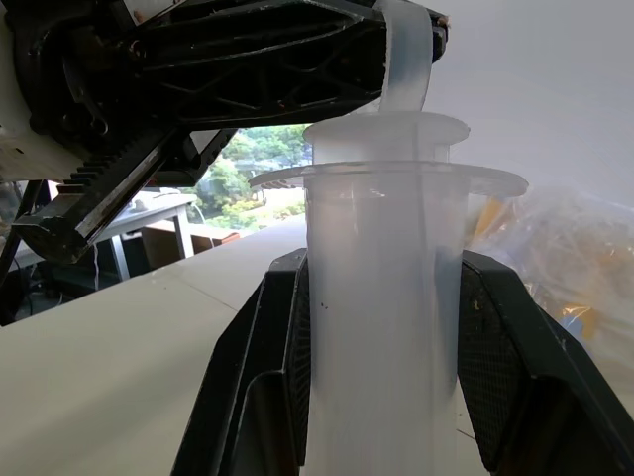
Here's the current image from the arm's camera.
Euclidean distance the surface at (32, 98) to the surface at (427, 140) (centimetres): 9.6
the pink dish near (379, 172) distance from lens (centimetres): No pink dish in view
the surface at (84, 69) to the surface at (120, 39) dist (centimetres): 1.4
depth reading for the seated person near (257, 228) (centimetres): Not visible
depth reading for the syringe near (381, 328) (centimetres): 7.8
